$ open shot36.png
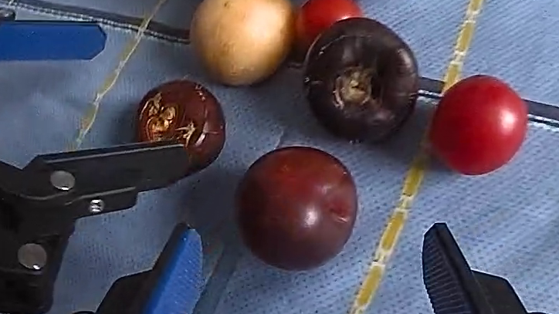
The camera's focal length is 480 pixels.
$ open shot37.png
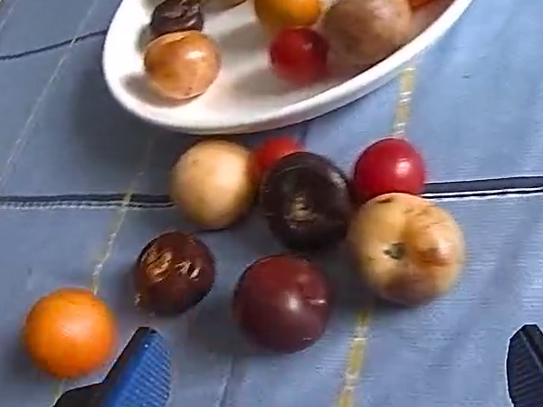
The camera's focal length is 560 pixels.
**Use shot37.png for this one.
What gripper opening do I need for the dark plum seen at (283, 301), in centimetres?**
approximately 3.8 cm

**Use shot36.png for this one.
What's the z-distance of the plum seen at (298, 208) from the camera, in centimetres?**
approximately 13.7 cm

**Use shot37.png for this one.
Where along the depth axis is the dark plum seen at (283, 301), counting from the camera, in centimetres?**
approximately 20.4 cm

